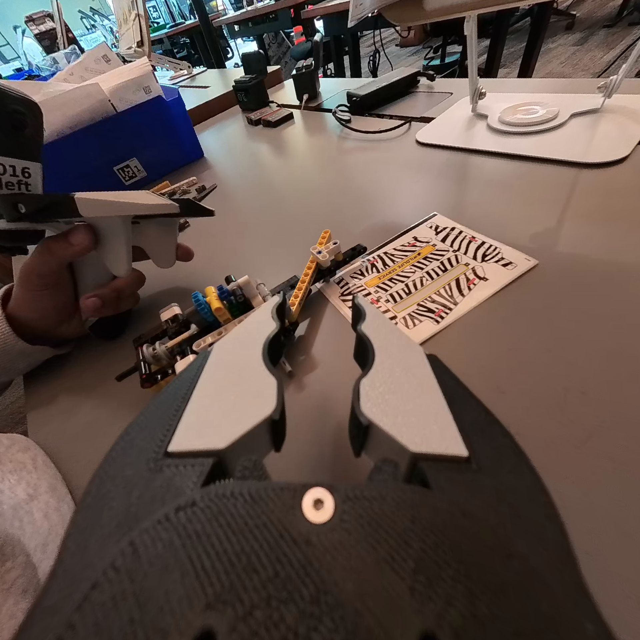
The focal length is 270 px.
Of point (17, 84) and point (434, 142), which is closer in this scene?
point (434, 142)

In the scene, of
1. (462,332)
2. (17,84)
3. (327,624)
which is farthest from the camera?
(17,84)

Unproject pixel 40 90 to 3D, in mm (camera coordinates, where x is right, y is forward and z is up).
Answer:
(-409, 393, 336)

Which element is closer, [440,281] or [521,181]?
[440,281]

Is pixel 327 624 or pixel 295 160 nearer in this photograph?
pixel 327 624

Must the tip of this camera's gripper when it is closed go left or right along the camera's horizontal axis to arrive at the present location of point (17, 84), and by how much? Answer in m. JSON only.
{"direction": "left", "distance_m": 0.431}

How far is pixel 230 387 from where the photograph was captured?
0.260ft

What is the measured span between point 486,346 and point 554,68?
327.9cm

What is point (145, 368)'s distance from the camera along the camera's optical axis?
0.180 metres

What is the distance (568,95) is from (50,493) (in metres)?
0.670

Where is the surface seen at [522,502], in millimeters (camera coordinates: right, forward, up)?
(41, 54, -37)

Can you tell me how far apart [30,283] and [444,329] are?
318 millimetres

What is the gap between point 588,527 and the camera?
0.391 feet

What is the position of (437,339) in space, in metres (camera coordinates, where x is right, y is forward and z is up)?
(0.083, 0.189, -0.014)

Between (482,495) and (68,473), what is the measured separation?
258 mm

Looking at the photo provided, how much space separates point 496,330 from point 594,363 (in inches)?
2.04

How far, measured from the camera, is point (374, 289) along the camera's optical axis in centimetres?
22.8

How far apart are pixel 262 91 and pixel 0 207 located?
0.627m

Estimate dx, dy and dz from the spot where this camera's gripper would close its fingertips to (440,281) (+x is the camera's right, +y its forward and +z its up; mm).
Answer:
(99, 67, 17)

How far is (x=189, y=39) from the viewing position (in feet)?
11.737

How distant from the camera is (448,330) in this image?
19.2 cm

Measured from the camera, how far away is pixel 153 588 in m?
0.040

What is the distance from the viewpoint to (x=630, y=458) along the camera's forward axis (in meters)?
0.130

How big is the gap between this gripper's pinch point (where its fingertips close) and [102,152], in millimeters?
505

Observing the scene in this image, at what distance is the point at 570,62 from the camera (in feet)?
7.001

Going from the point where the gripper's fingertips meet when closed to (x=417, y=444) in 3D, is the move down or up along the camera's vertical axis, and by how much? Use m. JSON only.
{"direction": "down", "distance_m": 0.044}

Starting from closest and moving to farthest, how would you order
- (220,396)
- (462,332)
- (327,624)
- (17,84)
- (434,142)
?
(327,624) < (220,396) < (462,332) < (434,142) < (17,84)
